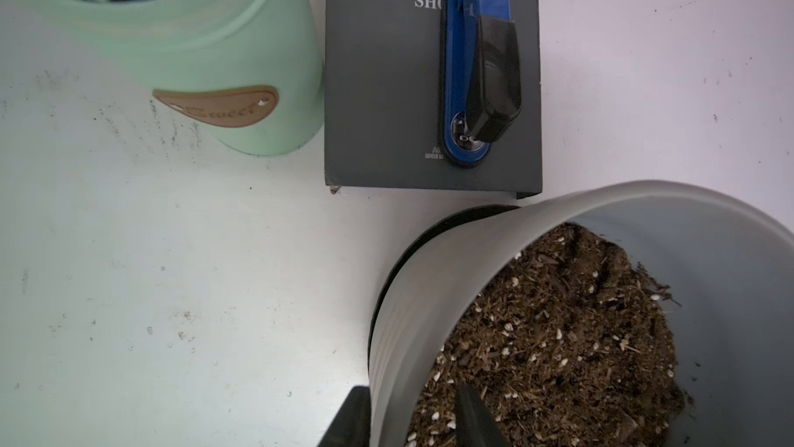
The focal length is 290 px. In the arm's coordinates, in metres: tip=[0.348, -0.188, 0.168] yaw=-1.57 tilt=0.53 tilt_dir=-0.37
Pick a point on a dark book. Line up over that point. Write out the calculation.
Dark book: pixel (386, 110)
Going straight down, the gripper lands at: (377, 301)
Error right in the picture ~ 0.004 m
Error up in the picture ~ 0.138 m
Picture right, in the arm's axes = (cos(yaw), sin(yaw)) = (cos(-1.57), sin(-1.57)) = (0.001, -1.000)
Picture up, in the arm's axes = (-sin(yaw), cos(yaw)) = (1.000, 0.001)
Move = error right * picture right + error up * picture up = 0.004 * (0.001, -1.000) + 0.138 * (1.000, 0.001) = (0.138, -0.004) m
New position = tip + move = (0.348, -0.188) + (0.138, -0.004) = (0.486, -0.192) m
Length of the move = sqrt(0.138**2 + (-0.004)**2) = 0.138 m
Lined up before the move (within 0.02 m)? 0.138 >= 0.02, so no
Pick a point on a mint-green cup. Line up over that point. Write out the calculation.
Mint-green cup: pixel (204, 43)
Going straight down, the gripper lands at: (377, 301)
Error right in the picture ~ -0.075 m
Error up in the picture ~ 0.120 m
Picture right, in the arm's axes = (cos(yaw), sin(yaw)) = (cos(-1.57), sin(-1.57)) = (0.001, -1.000)
Picture up, in the arm's axes = (-sin(yaw), cos(yaw)) = (1.000, 0.001)
Move = error right * picture right + error up * picture up = -0.075 * (0.001, -1.000) + 0.120 * (1.000, 0.001) = (0.120, 0.075) m
New position = tip + move = (0.348, -0.188) + (0.120, 0.075) = (0.468, -0.113) m
Length of the move = sqrt(0.120**2 + 0.075**2) = 0.142 m
Lined up before the move (within 0.02 m)? 0.142 >= 0.02, so no
